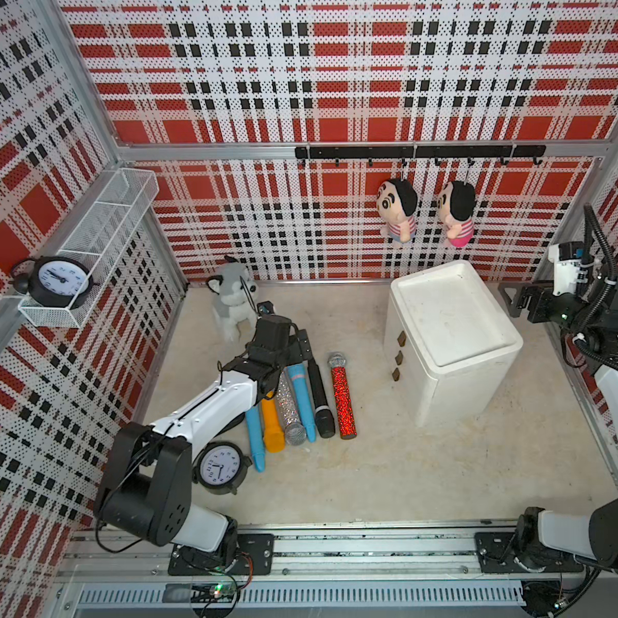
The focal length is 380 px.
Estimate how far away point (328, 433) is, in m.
0.89
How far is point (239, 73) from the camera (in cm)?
79.9
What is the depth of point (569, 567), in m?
0.73
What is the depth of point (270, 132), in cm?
89.5
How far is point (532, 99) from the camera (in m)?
0.85
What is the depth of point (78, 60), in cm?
76.6
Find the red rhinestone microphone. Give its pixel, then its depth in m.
(344, 408), 0.927 m
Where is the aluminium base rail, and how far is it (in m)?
(457, 567), 0.741 m
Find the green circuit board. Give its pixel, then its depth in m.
(211, 591), 0.707 m
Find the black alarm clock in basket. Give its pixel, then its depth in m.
(65, 282), 0.654 m
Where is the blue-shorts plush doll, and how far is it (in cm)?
(397, 200), 93.0 cm
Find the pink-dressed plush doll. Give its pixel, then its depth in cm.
(456, 199), 95.5 cm
